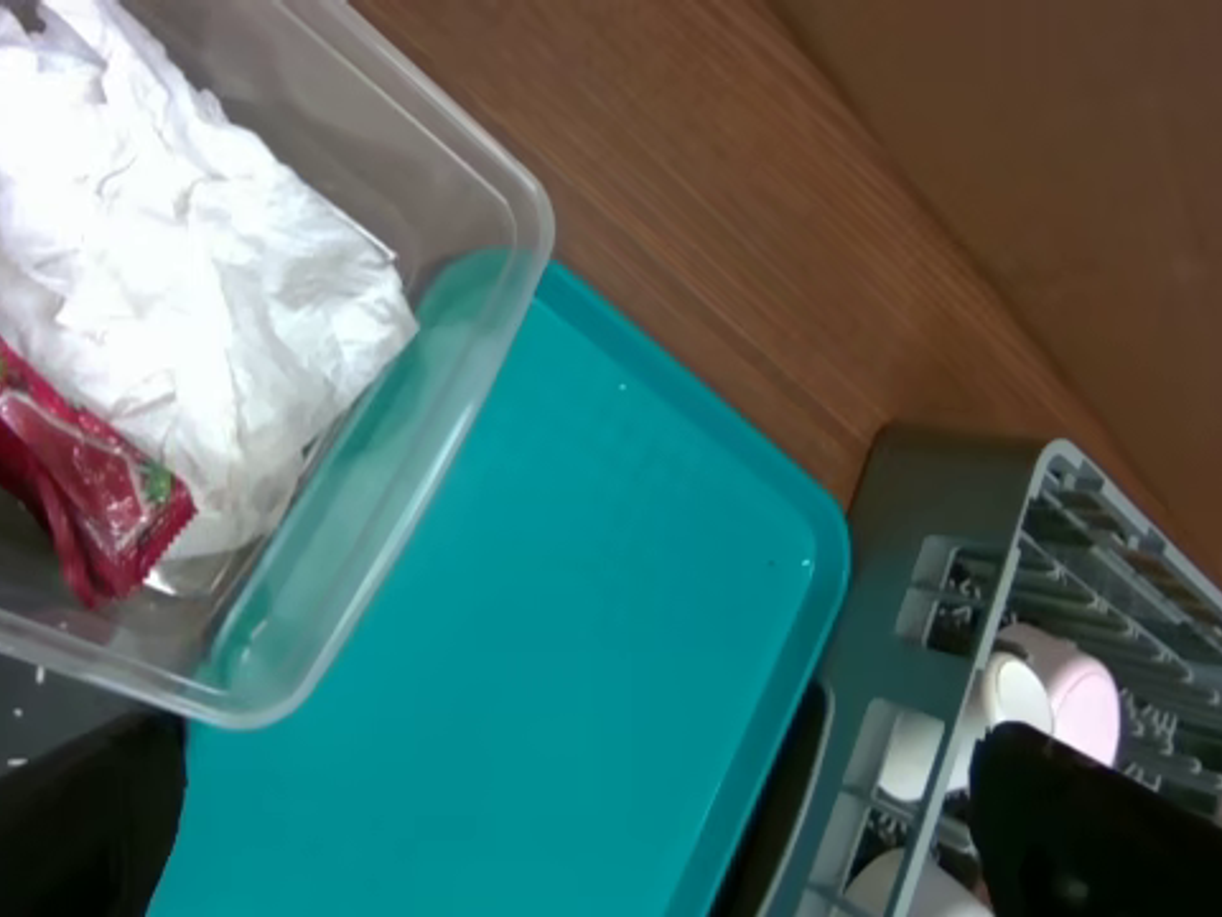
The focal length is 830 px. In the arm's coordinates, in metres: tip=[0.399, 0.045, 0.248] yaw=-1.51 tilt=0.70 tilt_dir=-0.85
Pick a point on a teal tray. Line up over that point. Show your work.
Teal tray: at (512, 767)
Where the gripper would land: (211, 524)
Gap right in the image ≈ 0.135 m
Gap up in the image ≈ -0.126 m
Image right, in the arm's axes = (cos(yaw), sin(yaw)) = (cos(-1.51), sin(-1.51)) = (0.061, -0.998)
Image up, in the arm's axes = (-sin(yaw), cos(yaw)) = (0.998, 0.061)
Move = gap right × image right + gap up × image up = 0.135 × (0.061, -0.998) + (-0.126) × (0.998, 0.061) = (-0.118, -0.142) m
Goal = tip + move = (0.399, 0.045) + (-0.118, -0.142) = (0.281, -0.097) m
Length of the move = √((-0.118)² + (-0.142)²) = 0.185 m
Lined up already (within 0.02 m)? 0.185 ≥ 0.02, so no
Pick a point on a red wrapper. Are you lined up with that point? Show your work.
Red wrapper: at (105, 497)
Where the gripper would land: (211, 524)
Gap right in the image ≈ -0.033 m
Gap up in the image ≈ 0.013 m
Image right, in the arm's axes = (cos(yaw), sin(yaw)) = (cos(-1.51), sin(-1.51)) = (0.061, -0.998)
Image up, in the arm's axes = (-sin(yaw), cos(yaw)) = (0.998, 0.061)
Move = gap right × image right + gap up × image up = -0.033 × (0.061, -0.998) + 0.013 × (0.998, 0.061) = (0.011, 0.034) m
Goal = tip + move = (0.399, 0.045) + (0.011, 0.034) = (0.410, 0.079) m
Length of the move = √(0.011² + 0.034²) = 0.036 m
Lined up (within 0.02 m)? 0.036 ≥ 0.02, so no
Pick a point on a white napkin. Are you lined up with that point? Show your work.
White napkin: at (166, 271)
Where the gripper would land: (211, 524)
Gap right in the image ≈ -0.014 m
Gap up in the image ≈ 0.085 m
Image right, in the arm's axes = (cos(yaw), sin(yaw)) = (cos(-1.51), sin(-1.51)) = (0.061, -0.998)
Image up, in the arm's axes = (-sin(yaw), cos(yaw)) = (0.998, 0.061)
Move = gap right × image right + gap up × image up = -0.014 × (0.061, -0.998) + 0.085 × (0.998, 0.061) = (0.084, 0.019) m
Goal = tip + move = (0.399, 0.045) + (0.084, 0.019) = (0.483, 0.064) m
Length of the move = √(0.084² + 0.019²) = 0.086 m
Lined up (within 0.02 m)? 0.086 ≥ 0.02, so no
